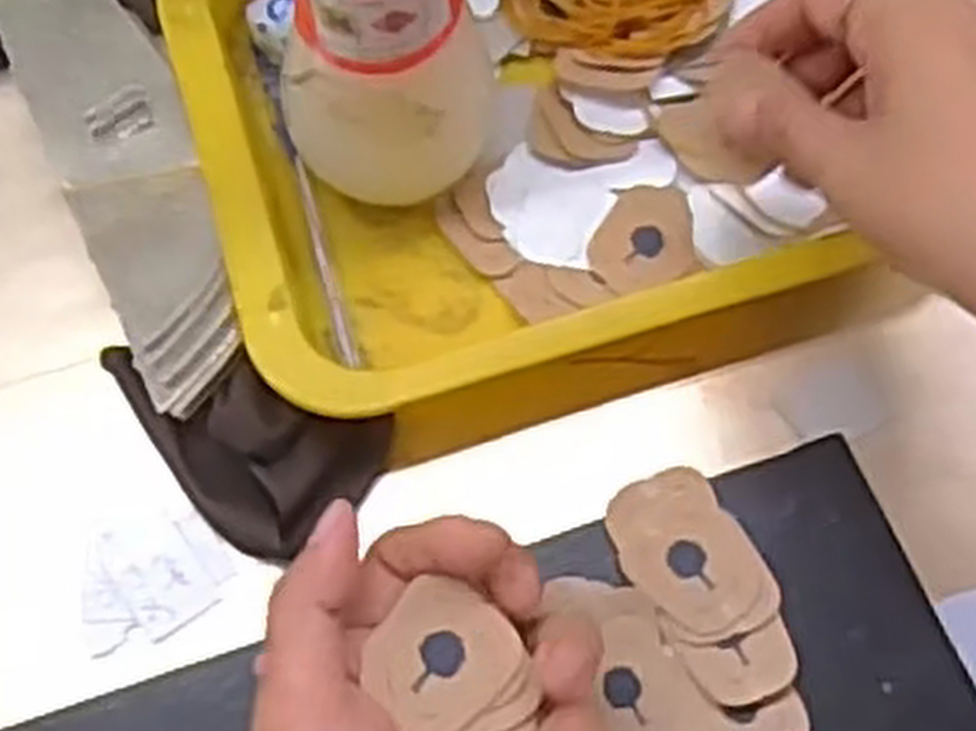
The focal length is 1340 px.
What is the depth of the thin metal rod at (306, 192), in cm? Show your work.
Edge pixels: (258, 50), (352, 368)
True size ≈ 11.8 cm
Apparent size = sqrt((352 - 258)^2 + (368 - 50)^2) = 332 px
Distance = focal length * true size / apparent size = 1340 * 11.8 / 332 = 47.6 cm
